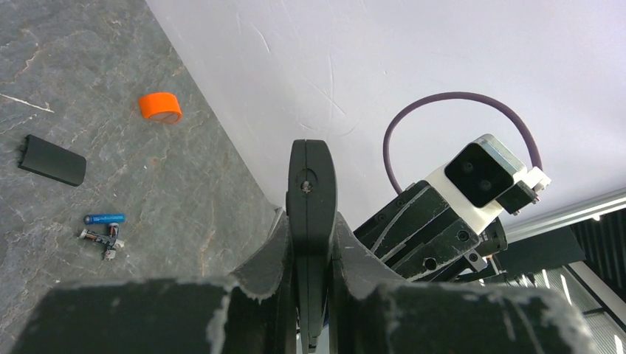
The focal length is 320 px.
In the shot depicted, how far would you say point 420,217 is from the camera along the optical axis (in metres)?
0.226

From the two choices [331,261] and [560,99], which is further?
[560,99]

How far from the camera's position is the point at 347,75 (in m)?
0.681

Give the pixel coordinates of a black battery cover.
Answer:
(52, 160)

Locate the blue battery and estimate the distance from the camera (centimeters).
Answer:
[104, 219], 34.7 centimeters

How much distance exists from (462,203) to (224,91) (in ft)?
1.983

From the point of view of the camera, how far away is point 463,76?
2.165 ft

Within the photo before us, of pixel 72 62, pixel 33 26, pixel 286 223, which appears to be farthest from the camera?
pixel 72 62

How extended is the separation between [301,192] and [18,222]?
1.067ft

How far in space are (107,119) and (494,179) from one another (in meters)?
0.454

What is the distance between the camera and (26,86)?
13.15 inches

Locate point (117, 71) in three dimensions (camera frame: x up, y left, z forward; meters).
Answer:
(0.157, 0.297, 0.468)

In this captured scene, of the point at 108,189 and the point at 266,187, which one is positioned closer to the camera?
the point at 108,189

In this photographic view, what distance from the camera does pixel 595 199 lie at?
745 mm

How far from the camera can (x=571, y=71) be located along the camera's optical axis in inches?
24.98

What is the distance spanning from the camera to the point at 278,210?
0.803 metres

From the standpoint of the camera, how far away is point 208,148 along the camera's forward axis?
2.032ft

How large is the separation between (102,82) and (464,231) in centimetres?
48.0

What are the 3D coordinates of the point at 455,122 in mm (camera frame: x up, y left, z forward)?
(124, -302, 702)
